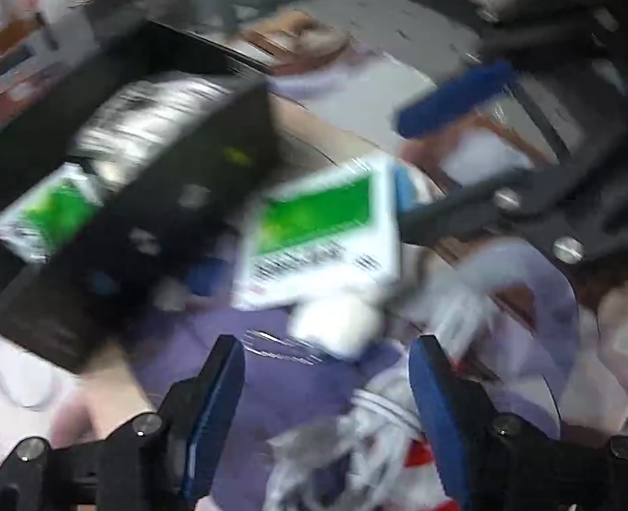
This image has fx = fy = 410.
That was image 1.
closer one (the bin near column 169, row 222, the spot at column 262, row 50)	the bin near column 169, row 222
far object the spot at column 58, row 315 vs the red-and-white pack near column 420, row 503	the spot at column 58, row 315
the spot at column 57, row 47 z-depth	37.3 cm
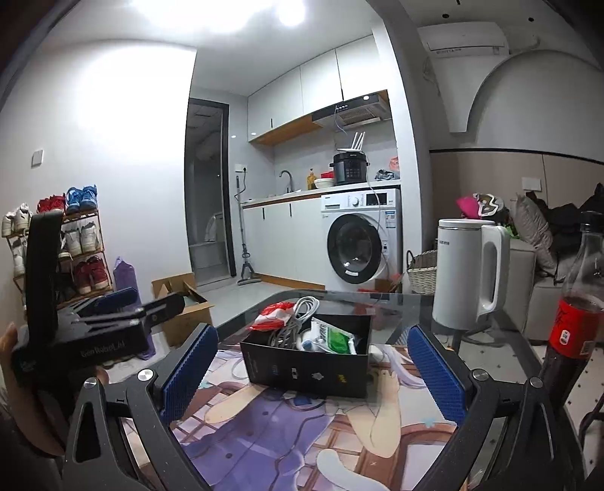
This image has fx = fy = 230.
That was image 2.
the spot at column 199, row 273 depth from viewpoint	233.0 cm
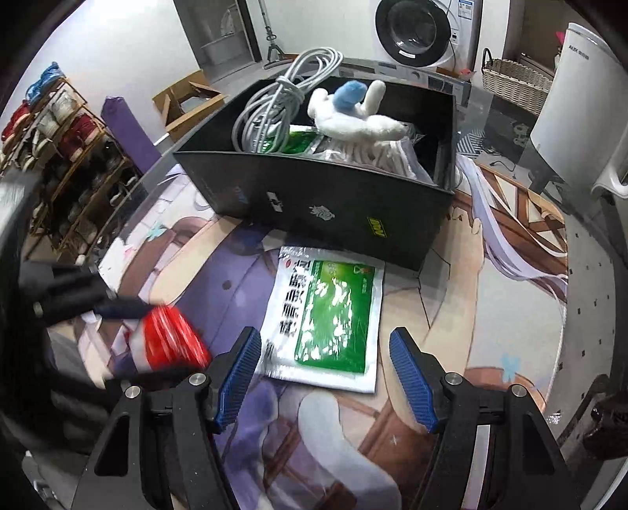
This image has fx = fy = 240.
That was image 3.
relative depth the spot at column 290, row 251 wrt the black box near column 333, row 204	4.1 cm
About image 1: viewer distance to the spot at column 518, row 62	13.7 cm
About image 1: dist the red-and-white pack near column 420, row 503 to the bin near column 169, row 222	16.6 cm
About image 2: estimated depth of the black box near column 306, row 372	27.6 cm
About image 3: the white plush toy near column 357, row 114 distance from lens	10.9 cm
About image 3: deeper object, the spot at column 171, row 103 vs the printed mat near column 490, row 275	the spot at column 171, row 103
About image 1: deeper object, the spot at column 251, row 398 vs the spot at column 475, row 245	the spot at column 475, row 245
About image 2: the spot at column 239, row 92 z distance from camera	220.6 cm
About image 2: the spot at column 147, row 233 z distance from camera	126.0 cm
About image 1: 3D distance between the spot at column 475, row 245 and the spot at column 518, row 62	10.5 cm
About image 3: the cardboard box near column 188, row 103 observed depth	83.3 cm
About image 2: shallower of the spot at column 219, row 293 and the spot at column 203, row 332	the spot at column 203, row 332
